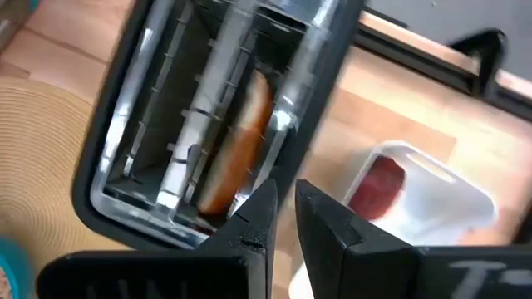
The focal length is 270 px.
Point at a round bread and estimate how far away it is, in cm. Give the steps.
Position in the image: (241, 142)
Endpoints: (210, 214), (268, 85)
Size in the image = sqrt((268 - 210)^2 + (214 - 85)^2) = 141 px
Actual size: about 8.8 cm
Distance from the camera = focal length * actual size / size in the image = 270 * 8.8 / 141 = 16.9 cm
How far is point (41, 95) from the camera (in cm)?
33.9
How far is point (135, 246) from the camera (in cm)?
17.2
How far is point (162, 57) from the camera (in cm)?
16.9
